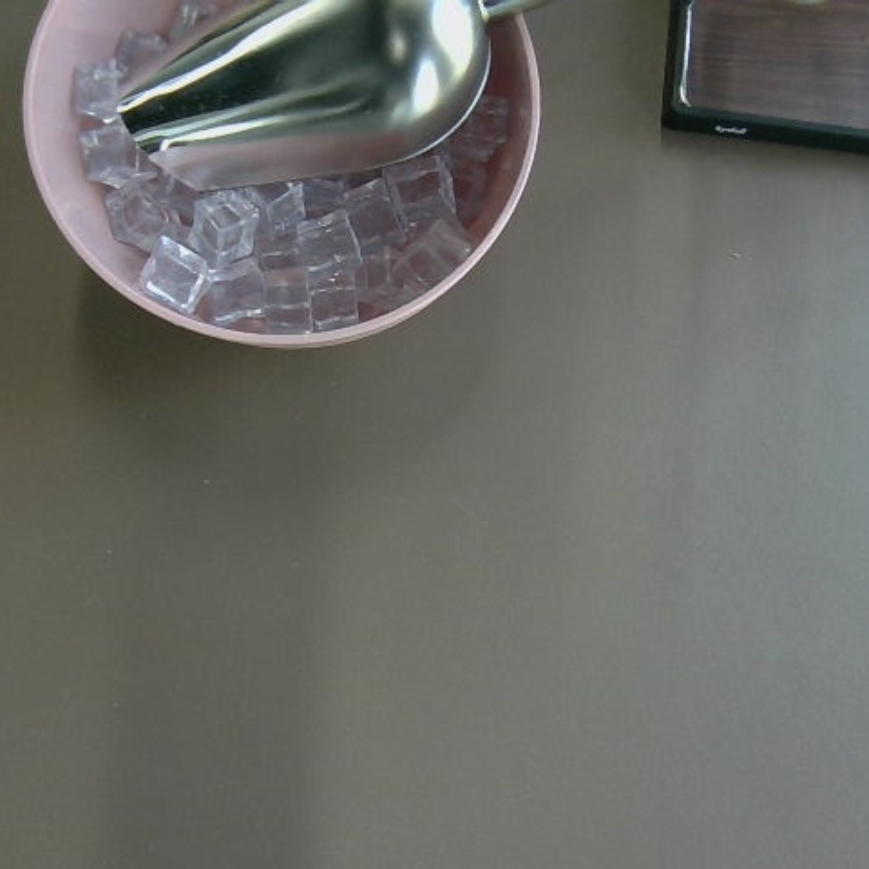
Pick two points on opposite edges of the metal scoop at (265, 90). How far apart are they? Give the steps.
Actual span ≈ 15.0 cm
Endpoints: (120, 110), (490, 61)
Span in the image = √((490 − 120)² + (110 − 61)²) = 373 px
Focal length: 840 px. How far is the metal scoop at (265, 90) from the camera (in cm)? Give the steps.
Distance from the camera = focal length × actual span ÷ span in the image = 840 × 15.0 ÷ 373 = 33.8 cm
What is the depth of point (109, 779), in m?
0.38
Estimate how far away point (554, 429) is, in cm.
40.9
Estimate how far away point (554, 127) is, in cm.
43.2
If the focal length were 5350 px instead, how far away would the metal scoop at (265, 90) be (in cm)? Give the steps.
Distance from the camera = focal length × actual span ÷ span in the image = 5350 × 15.0 ÷ 373 = 215.1 cm
